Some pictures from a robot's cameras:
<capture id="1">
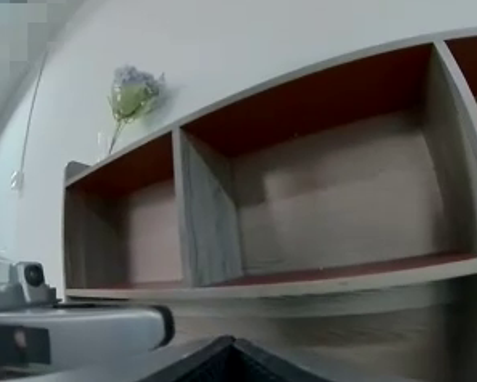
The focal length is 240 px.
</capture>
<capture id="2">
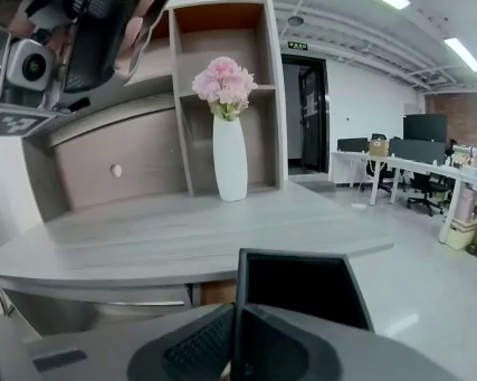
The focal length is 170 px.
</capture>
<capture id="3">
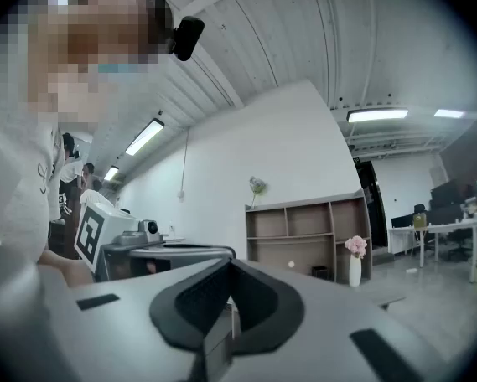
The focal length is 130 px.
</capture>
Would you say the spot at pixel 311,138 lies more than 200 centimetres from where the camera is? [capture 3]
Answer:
no
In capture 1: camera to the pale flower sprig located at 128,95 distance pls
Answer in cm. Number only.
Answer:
52
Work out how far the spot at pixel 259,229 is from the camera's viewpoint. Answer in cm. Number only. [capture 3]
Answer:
105
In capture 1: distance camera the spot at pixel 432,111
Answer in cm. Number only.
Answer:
24
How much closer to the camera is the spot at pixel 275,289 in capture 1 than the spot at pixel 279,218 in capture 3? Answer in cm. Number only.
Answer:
79
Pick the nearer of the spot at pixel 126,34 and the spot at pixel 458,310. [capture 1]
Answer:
spot at pixel 458,310
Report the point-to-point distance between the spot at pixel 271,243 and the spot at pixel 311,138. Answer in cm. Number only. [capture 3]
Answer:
102
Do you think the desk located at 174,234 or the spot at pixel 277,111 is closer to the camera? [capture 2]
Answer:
desk located at 174,234
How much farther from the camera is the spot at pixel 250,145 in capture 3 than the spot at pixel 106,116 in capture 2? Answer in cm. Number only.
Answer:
84
